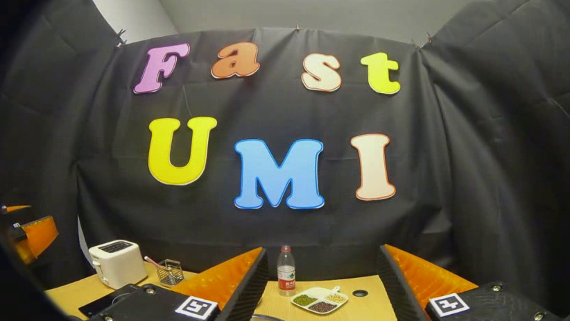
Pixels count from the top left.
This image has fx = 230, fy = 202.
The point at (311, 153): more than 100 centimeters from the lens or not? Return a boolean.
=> False
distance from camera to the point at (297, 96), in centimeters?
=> It's about 90.6 centimeters away.
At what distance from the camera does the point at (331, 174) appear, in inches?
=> Looks like 33.1 inches.
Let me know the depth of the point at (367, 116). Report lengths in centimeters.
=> The depth is 88.0 centimeters.
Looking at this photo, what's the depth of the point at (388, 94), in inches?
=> It's 35.2 inches away.
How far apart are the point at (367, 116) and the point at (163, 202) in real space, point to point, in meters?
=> Just about 0.960 meters.
